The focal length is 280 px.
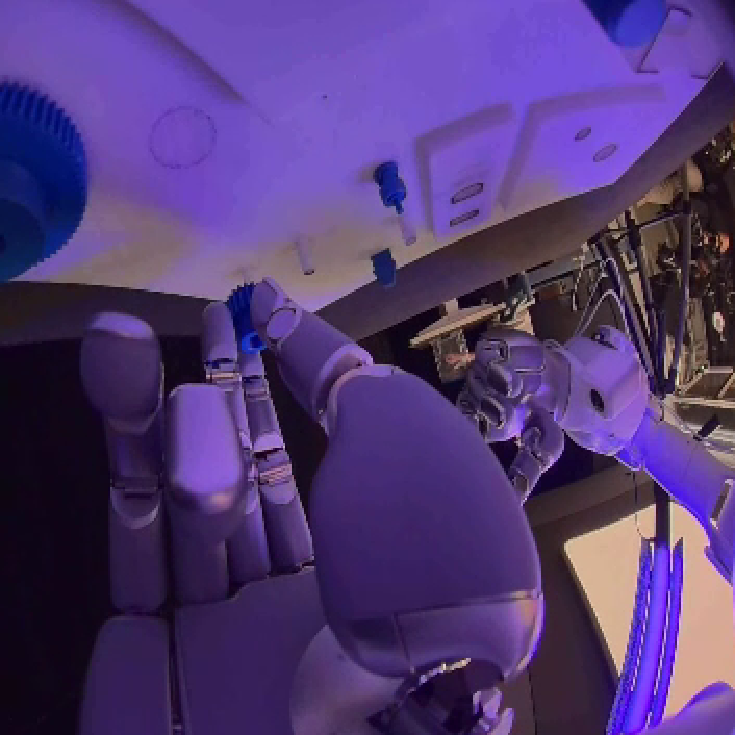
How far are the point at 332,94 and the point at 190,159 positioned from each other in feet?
0.18

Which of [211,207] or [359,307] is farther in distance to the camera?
[359,307]

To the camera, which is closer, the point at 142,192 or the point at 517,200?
the point at 142,192

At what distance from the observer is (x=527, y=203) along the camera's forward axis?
225mm

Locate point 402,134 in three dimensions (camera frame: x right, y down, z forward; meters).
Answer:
(0.019, -0.087, 0.117)

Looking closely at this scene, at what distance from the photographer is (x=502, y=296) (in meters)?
1.44

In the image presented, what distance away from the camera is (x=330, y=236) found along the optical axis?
0.602ft

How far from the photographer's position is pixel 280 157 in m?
0.10

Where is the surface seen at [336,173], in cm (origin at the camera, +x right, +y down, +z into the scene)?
(-1.3, -7.7, 12.7)

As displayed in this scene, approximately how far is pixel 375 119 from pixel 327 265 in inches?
5.07

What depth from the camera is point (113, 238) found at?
85mm

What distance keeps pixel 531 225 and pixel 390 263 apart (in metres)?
0.21

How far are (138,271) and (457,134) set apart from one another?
6.82 inches

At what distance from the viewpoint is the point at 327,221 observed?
16.6 cm

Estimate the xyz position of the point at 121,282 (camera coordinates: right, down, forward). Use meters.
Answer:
(-0.131, -0.043, 0.113)

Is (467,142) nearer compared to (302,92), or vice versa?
(302,92)

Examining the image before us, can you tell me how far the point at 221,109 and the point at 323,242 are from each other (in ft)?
0.39

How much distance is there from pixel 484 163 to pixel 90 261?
0.21 meters

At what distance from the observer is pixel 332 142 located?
10.7 cm

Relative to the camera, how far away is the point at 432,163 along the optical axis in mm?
134

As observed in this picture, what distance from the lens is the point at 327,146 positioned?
0.11m

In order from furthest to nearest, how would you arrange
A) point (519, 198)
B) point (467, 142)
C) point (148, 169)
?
1. point (519, 198)
2. point (467, 142)
3. point (148, 169)

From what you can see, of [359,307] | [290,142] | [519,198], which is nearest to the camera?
[290,142]
